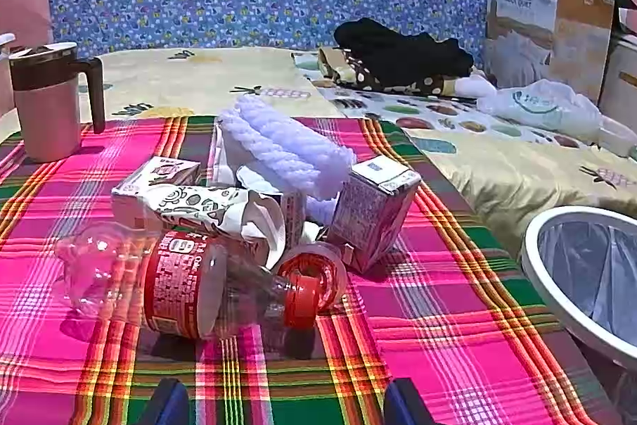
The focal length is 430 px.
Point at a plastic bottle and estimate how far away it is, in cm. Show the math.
Location: (187, 284)
Endpoints: (177, 334), (198, 233)
Size in the image = sqrt((198 - 177)^2 + (334 - 233)^2) = 103 px
True size ≈ 5.6 cm
Distance = focal length * true size / size in the image = 430 * 5.6 / 103 = 23.4 cm
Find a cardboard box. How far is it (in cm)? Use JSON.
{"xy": [378, 192], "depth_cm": 27.4}
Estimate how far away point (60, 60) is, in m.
0.392
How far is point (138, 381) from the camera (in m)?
0.224
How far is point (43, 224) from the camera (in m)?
0.343
